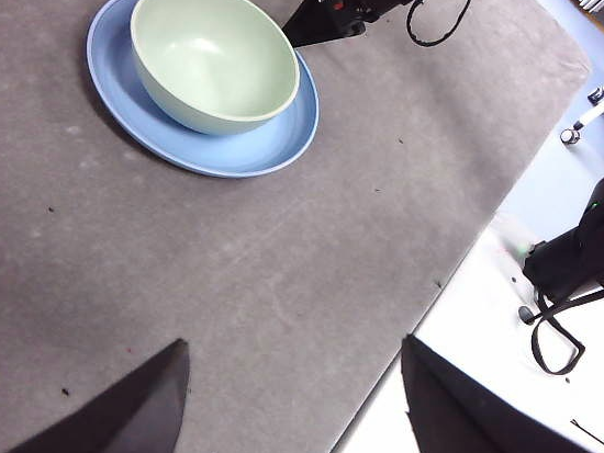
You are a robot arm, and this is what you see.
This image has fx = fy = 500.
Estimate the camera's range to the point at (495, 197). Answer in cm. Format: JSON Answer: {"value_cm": 56.8}
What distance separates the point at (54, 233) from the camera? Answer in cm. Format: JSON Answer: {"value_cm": 33.5}
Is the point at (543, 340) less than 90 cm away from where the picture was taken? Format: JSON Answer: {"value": true}
